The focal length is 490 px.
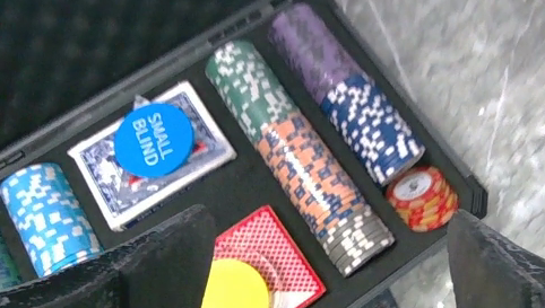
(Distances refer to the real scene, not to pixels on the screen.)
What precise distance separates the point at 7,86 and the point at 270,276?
0.224 metres

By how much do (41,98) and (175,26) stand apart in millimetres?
105

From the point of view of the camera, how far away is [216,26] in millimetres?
363

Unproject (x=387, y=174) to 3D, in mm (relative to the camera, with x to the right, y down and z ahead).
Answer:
(73, 13, 302)

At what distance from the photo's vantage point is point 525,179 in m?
0.347

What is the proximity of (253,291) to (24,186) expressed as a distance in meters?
0.163

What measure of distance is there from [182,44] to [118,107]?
63mm

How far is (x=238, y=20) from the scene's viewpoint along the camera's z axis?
36.3 centimetres

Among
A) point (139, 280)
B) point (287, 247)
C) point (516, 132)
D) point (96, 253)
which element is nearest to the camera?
point (139, 280)

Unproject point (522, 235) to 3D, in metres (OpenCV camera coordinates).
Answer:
(0.184, 0.060, 0.335)

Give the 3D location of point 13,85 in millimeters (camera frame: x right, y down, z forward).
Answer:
(-174, -47, 362)

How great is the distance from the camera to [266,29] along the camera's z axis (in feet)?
1.175

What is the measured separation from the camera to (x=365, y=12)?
1.349 ft

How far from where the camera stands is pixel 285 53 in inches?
13.55

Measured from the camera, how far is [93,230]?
1.090ft

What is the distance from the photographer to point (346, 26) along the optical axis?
350 mm

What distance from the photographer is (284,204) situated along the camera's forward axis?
0.317 meters

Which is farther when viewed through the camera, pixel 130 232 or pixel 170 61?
pixel 170 61

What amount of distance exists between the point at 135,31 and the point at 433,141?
22.5 centimetres

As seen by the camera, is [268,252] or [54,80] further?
[54,80]

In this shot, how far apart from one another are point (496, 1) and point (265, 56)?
21.1cm

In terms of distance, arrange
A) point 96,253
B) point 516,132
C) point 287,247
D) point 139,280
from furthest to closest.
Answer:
point 516,132
point 96,253
point 287,247
point 139,280

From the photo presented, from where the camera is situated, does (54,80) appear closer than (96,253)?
No
